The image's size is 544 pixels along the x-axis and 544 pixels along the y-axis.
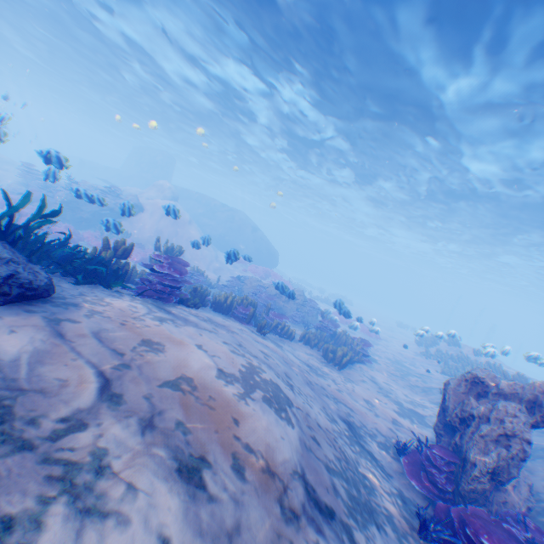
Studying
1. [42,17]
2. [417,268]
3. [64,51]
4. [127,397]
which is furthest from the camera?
[417,268]

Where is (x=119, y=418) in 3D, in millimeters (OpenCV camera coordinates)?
(-1291, 1240, 2301)

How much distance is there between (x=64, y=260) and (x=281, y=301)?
12160mm

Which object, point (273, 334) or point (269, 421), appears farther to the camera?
point (273, 334)

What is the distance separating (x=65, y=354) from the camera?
2.81 meters

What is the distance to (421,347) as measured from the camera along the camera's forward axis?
20688mm

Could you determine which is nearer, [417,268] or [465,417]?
[465,417]

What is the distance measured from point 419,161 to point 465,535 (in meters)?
19.8

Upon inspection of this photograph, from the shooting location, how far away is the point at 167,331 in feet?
14.4

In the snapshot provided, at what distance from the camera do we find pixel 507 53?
30.9 ft

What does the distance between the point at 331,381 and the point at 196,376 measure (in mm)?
6888

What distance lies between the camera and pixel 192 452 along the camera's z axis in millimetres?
2340

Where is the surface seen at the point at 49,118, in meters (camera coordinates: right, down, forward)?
(-51.46, -35.52, 62.97)

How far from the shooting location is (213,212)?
3256cm

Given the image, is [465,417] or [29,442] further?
[465,417]

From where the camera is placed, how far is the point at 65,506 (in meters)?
1.59

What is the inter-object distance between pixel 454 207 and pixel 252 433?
27.5 m

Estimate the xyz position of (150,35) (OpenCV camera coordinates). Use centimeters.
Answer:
(-734, -1425, 1638)

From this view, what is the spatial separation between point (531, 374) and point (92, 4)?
70.5 meters

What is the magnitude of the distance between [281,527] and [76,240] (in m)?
15.7

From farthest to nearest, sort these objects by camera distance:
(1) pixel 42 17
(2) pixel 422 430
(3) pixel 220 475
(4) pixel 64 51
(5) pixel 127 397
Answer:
1. (4) pixel 64 51
2. (1) pixel 42 17
3. (2) pixel 422 430
4. (5) pixel 127 397
5. (3) pixel 220 475

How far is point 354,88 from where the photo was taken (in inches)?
553

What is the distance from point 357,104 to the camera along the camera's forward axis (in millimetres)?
15242
